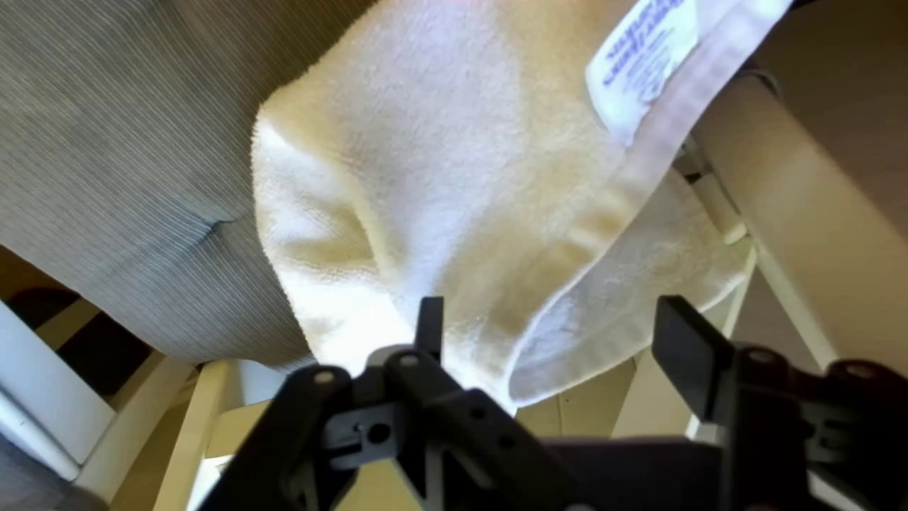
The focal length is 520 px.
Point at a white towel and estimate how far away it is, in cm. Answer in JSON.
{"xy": [440, 156], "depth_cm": 18.0}
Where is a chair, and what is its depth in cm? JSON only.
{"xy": [809, 213], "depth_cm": 16.3}
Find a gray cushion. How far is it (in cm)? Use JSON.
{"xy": [142, 143], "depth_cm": 25.0}
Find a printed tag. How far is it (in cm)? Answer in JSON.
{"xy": [645, 64], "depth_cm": 16.3}
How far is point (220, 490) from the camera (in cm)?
8.3
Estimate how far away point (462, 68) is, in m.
0.170
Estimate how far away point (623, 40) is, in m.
0.158
